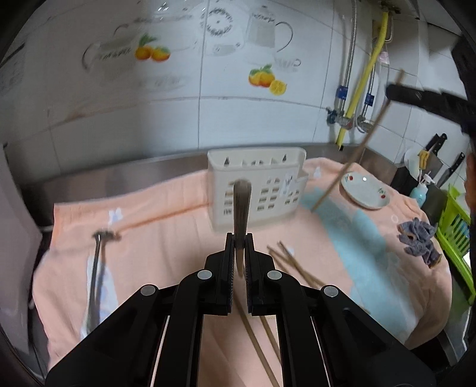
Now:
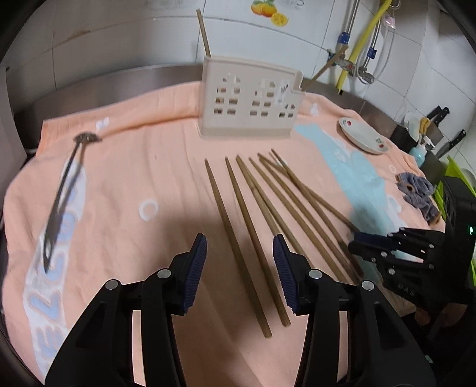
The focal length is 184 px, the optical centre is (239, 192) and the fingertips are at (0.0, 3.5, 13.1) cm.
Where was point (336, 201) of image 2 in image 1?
[337, 280]
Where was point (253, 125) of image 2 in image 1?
[260, 217]
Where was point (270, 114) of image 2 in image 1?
[276, 204]
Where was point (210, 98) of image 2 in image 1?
[219, 200]
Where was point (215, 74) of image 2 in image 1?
[222, 180]
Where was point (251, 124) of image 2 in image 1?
[259, 216]
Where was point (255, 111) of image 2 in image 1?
[262, 206]
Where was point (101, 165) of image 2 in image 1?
[123, 263]
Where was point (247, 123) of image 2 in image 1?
[255, 217]
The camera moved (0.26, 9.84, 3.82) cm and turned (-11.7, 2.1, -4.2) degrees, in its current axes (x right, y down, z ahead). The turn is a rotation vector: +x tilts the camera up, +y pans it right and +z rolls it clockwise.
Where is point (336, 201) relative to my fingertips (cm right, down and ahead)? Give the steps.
Match in image 1: (337, 280)
Lens distortion: too large to triangulate
Depth ≈ 26.3 cm
Right of the camera ≈ 15.4 cm
Down from the camera ≈ 1.3 cm
Offset = (right, down, depth) - fingertips = (15.4, 1.3, 26.3) - (0.0, 3.5, 13.1) = (15.4, -2.2, 13.2) cm
Would the fingertips close on that exact spot? no
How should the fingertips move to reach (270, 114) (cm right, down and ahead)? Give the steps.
Match in image 1: (276, 204)
Lens distortion: too large to triangulate
Depth ≈ 30.7 cm
Right of the camera ≈ 5.6 cm
Down from the camera ≈ -14.2 cm
Offset = (right, down, depth) - fingertips = (5.6, -14.2, 30.7) - (0.0, 3.5, 13.1) = (5.6, -17.7, 17.6) cm
Would the fingertips close on that exact spot? no
